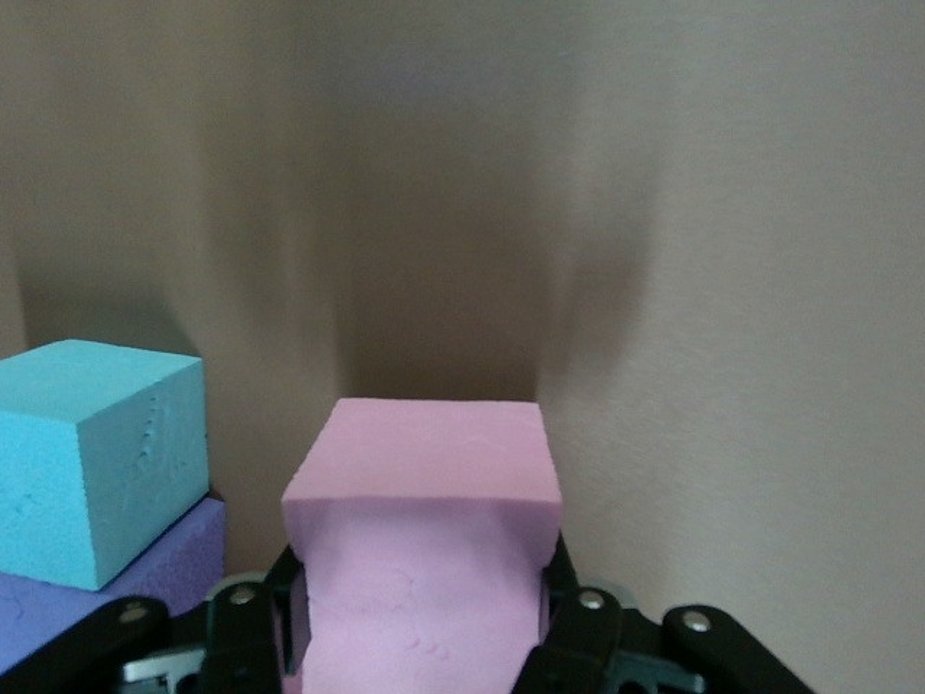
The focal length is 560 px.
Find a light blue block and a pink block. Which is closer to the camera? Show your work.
Light blue block: at (104, 466), depth ≈ 16.8 cm
Pink block: at (422, 505), depth ≈ 12.1 cm
Comparison: 12.1 < 16.8
Closer: pink block
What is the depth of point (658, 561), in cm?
20.4
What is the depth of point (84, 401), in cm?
16.9
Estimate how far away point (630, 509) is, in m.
0.200
